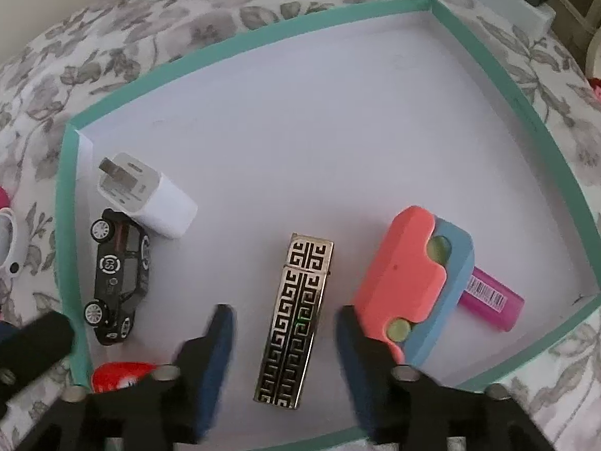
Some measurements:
Q: Which way, right or left in the camera view, would the pink-and-blue toy gun need to slide to close the horizontal gap with the gold-and-black patterned lighter?
A: left
Q: Scanning the photo from its left edge to its right, does the centre come after or before the white charger?
A: after
Q: If the robot exchanged the positions of the pink-and-blue toy gun and the white charger, would the pink-and-blue toy gun appear on the left or right of the white charger?
A: left
Q: If a gripper meant to grasp the rightmost of the gold-and-black patterned lighter or the magenta tube in the image slipped onto the other one, which did it end up grasping?
A: the gold-and-black patterned lighter
